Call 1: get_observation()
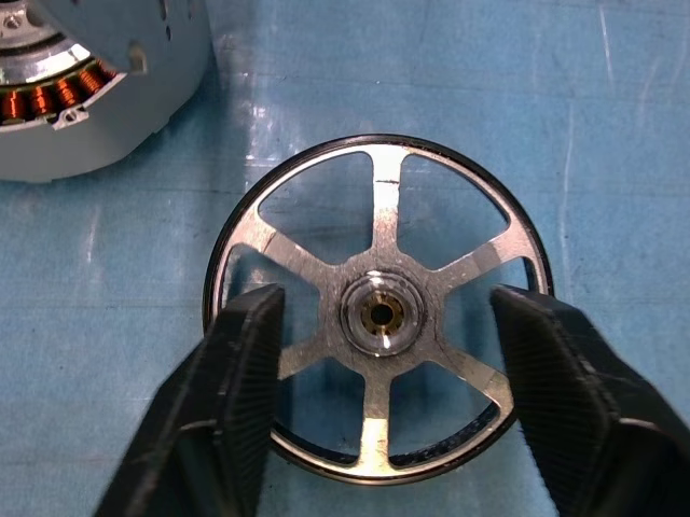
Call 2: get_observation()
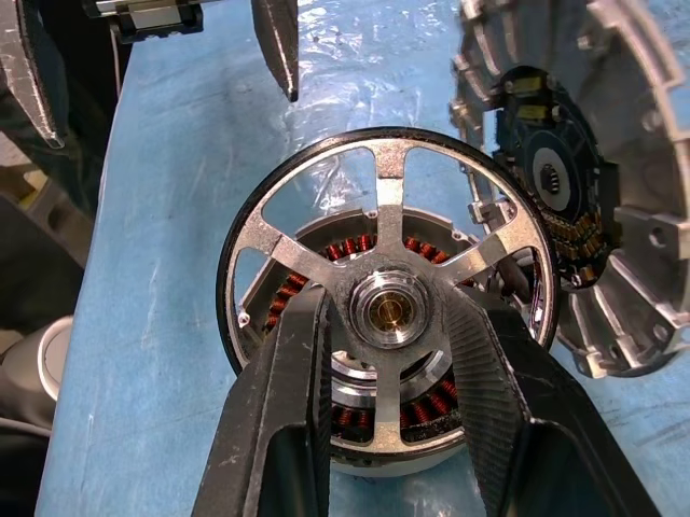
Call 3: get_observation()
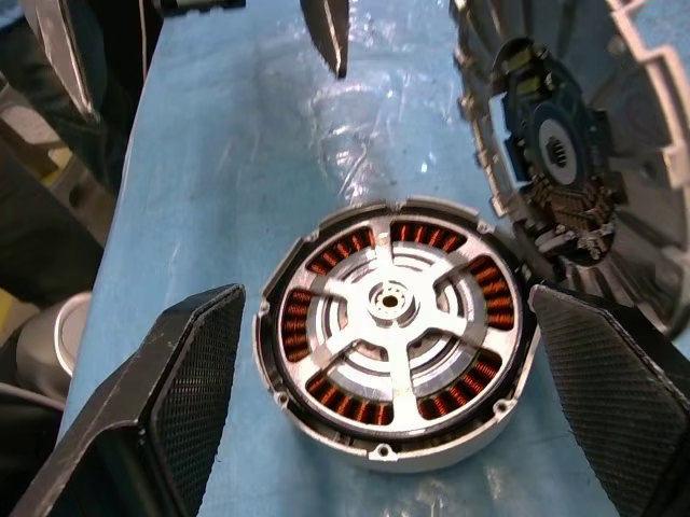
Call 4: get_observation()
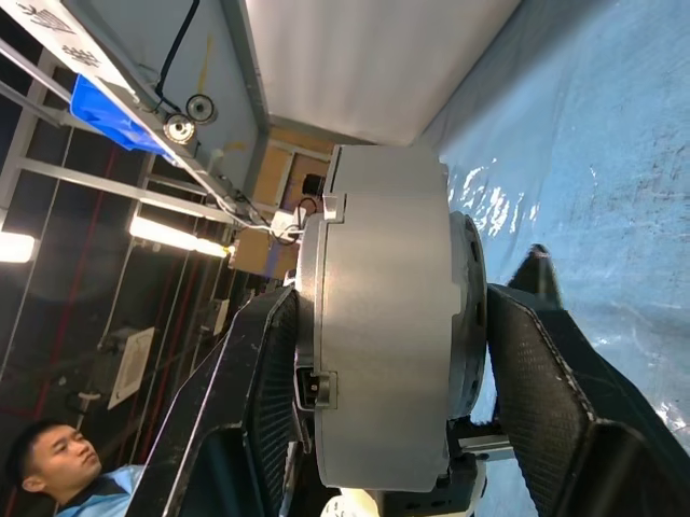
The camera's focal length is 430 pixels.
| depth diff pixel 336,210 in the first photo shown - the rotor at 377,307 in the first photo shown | 3.2 cm. |
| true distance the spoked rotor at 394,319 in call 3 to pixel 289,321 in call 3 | 3.4 cm. |
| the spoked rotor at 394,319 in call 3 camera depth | 13.3 cm. |
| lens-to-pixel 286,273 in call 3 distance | 15.0 cm. |
